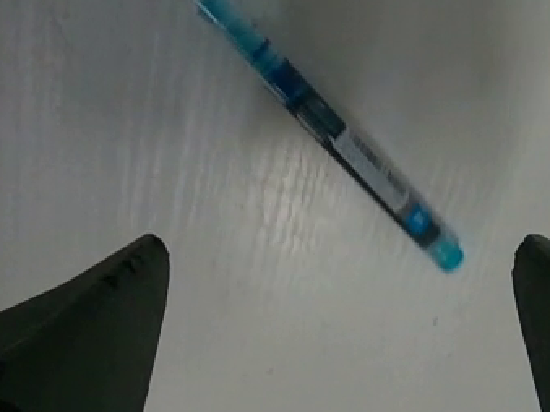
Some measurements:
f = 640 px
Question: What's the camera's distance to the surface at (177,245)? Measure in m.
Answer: 0.200

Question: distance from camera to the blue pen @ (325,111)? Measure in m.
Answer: 0.176

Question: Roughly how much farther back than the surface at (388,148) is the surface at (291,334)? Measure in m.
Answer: 0.031

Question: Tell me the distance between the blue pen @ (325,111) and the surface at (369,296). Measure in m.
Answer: 0.067

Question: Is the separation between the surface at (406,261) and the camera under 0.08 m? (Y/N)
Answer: N

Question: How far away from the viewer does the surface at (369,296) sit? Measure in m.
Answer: 0.209

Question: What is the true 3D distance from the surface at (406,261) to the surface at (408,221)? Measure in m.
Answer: 0.017

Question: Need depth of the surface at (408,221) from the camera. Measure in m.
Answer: 0.193

